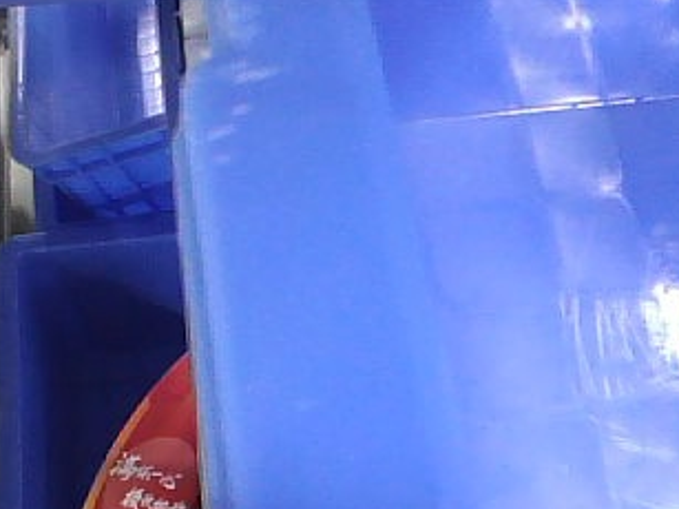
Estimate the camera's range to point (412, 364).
4.6in
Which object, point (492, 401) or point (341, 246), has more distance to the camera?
point (492, 401)
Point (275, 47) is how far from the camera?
5.4in
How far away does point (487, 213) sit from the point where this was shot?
11.9in
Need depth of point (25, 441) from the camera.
30.9in
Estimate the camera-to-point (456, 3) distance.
11.1in
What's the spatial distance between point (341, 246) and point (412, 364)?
0.6in
